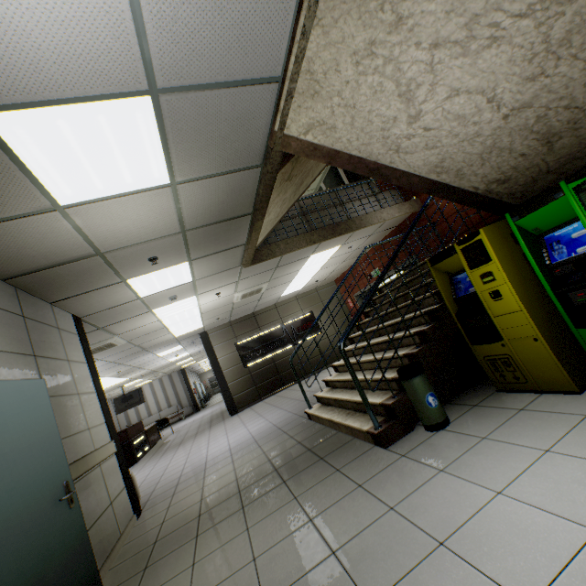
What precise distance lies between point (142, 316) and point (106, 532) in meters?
3.94

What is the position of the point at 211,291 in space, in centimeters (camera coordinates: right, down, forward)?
(-192, -3, 687)

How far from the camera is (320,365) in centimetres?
1201

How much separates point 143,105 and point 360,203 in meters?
6.27

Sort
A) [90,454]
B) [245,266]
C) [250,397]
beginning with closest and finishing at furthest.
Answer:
[90,454]
[245,266]
[250,397]

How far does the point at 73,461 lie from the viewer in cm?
319

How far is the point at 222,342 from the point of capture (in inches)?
446

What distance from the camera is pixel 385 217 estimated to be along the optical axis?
7227 mm

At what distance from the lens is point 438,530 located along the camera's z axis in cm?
173

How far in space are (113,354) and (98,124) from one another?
26.7ft

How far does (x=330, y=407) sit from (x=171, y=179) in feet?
13.2

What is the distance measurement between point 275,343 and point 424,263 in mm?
7730

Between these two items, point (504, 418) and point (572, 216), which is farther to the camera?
point (504, 418)

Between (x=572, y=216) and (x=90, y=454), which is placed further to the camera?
(x=90, y=454)

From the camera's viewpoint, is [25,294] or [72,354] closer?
[25,294]

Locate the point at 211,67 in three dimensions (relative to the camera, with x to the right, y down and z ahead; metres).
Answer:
(-0.56, -1.56, 2.03)

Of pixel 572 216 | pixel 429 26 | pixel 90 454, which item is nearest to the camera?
pixel 429 26

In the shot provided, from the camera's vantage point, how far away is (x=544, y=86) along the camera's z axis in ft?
7.00

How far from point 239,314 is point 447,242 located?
7.31 meters

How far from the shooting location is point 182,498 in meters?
4.30

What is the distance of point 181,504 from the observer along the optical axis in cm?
406

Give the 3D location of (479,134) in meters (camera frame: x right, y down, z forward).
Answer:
(1.62, -1.39, 2.55)

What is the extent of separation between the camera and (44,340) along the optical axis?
3.65 metres
